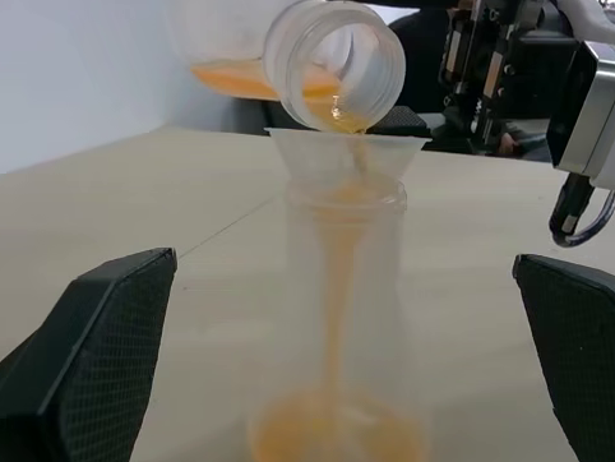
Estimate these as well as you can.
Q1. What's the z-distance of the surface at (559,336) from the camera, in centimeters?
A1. 8.5 cm.

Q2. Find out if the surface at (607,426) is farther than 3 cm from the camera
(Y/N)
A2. Y.

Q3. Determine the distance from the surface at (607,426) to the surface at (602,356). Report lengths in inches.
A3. 0.4 in.

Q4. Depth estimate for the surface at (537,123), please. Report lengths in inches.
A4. 7.6 in.

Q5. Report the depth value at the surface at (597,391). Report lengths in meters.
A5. 0.072 m.

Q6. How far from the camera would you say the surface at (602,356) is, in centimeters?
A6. 7.2 cm.

